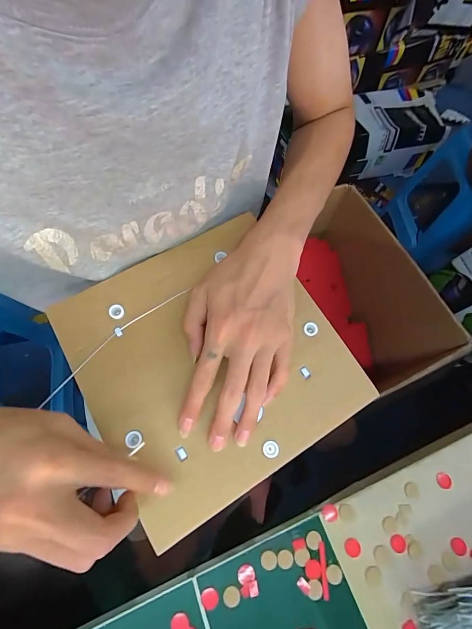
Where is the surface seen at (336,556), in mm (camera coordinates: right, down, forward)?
(87, 210, 263)

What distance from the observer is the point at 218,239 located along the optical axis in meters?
0.311

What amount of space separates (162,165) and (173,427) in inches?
7.68

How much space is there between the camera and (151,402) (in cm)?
25.4

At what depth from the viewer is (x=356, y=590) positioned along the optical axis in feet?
0.835

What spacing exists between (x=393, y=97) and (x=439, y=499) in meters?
1.858

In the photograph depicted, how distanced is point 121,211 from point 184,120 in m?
0.081

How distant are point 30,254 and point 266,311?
179 mm

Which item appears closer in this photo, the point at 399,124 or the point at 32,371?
the point at 32,371

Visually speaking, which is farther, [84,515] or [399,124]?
[399,124]

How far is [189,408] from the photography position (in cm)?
23.9

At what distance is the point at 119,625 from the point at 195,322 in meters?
0.245

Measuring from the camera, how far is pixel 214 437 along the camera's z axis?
0.237 meters

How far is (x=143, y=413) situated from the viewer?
25.1 cm

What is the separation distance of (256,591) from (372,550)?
0.106 m

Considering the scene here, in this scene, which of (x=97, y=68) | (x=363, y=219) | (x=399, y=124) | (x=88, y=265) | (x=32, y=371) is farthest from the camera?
(x=399, y=124)

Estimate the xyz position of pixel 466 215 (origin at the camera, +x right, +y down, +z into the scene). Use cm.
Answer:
(74.5, -32.1, 97.6)

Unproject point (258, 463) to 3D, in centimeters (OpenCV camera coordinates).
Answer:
(1.8, 12.0, 24.5)

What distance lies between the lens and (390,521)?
275mm

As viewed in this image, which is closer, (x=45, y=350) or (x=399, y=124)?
(x=45, y=350)

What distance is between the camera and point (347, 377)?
271 mm

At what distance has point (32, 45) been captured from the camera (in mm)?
126

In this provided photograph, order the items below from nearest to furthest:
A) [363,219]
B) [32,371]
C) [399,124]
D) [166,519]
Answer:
[166,519]
[32,371]
[363,219]
[399,124]
